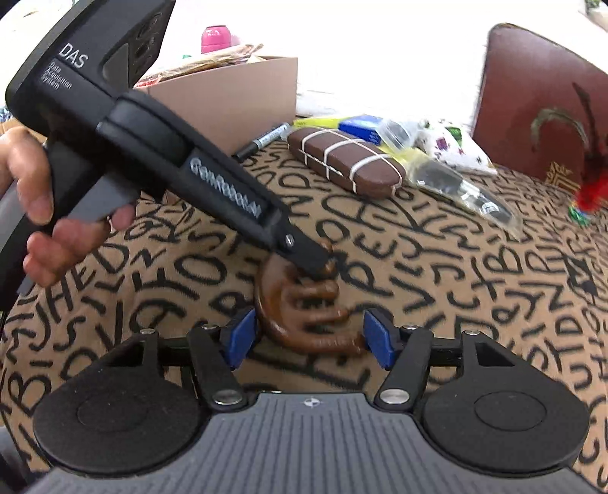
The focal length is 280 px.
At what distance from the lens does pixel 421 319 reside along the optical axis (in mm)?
166

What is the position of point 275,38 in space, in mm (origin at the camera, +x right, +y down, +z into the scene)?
(-72, -411, 438)

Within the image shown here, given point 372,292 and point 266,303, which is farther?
point 372,292

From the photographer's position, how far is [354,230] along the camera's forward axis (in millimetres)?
226

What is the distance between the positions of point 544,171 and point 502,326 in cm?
38.1

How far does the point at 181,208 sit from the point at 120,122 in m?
0.182

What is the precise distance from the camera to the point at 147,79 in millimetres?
204

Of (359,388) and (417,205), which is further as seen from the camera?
(417,205)

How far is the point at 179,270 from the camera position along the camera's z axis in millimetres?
184

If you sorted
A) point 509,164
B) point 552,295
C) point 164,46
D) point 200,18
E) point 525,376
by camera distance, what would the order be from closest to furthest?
point 525,376, point 552,295, point 509,164, point 200,18, point 164,46

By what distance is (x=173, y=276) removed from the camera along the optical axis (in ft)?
0.587

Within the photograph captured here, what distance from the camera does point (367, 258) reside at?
0.203m

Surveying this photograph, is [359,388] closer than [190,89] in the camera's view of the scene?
Yes

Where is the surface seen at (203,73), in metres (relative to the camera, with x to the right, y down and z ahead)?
(-0.103, -0.167, 0.218)

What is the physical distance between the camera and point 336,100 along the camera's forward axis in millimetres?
479

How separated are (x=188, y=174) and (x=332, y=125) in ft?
0.963

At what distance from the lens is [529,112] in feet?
1.039

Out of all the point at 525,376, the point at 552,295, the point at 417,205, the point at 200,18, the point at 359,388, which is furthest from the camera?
the point at 200,18

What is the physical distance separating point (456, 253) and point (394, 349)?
15.2 cm

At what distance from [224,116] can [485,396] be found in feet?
1.048

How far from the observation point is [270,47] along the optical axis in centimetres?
45.4

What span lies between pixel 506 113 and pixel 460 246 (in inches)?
12.29

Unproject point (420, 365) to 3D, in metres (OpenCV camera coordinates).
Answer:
(0.030, 0.032, 0.070)
